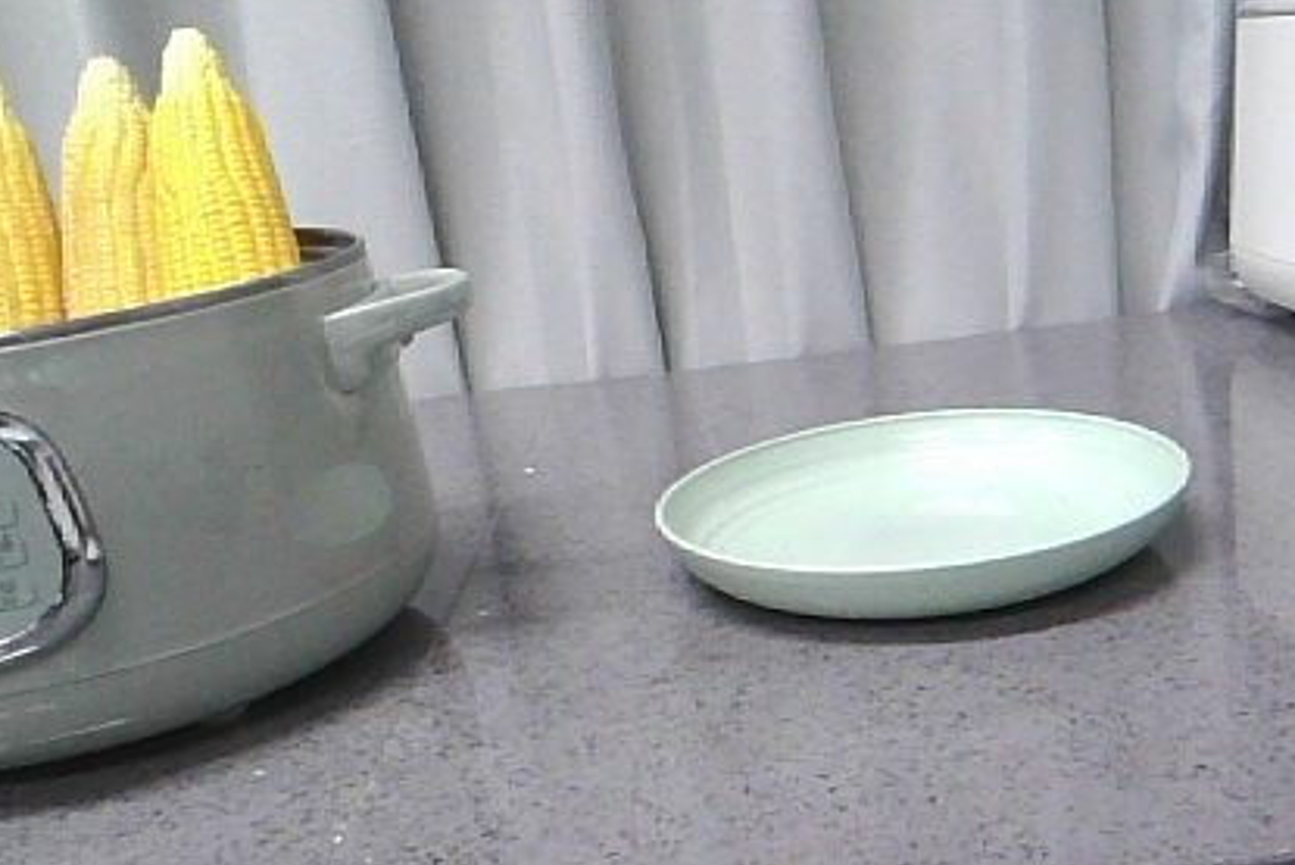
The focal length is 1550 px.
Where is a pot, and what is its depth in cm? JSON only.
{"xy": [95, 532], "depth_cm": 44.2}
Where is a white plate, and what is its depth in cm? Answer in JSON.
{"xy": [947, 510], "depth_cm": 61.5}
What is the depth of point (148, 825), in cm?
44.9
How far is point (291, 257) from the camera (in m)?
0.564
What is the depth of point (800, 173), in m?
0.923
